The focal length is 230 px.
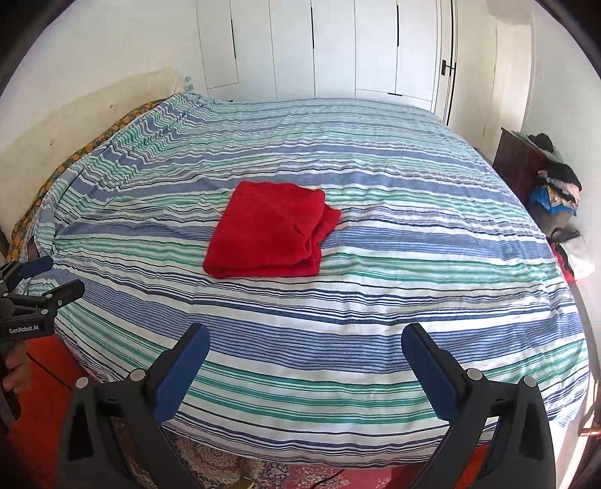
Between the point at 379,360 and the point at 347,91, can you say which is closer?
the point at 379,360

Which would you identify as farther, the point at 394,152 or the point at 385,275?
the point at 394,152

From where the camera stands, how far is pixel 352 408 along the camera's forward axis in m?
0.200

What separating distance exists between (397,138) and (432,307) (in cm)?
69.4

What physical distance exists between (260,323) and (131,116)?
1.364 m

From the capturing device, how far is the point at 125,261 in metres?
0.379

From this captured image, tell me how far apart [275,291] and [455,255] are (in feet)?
0.992

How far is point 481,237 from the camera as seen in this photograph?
0.360 meters

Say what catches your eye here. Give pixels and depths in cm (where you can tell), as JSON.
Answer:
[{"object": "garment", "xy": [269, 235], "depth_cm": 35.2}, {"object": "dark wooden cabinet", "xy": [520, 166]}, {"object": "bed", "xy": [413, 245], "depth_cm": 35.7}, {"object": "red patterned rug", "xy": [338, 478]}]

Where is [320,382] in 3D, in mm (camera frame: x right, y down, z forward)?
(19, 135, 226)

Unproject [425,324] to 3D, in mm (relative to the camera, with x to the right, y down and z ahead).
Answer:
(158, 85, 261)

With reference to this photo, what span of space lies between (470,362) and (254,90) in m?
2.561

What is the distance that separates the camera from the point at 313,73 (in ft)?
5.478

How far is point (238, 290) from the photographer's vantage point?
1.036ft

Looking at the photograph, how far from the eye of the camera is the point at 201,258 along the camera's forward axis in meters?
0.370

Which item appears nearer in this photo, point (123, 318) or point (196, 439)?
point (196, 439)

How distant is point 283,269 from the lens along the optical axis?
33.2 cm

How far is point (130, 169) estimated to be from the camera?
0.677 metres
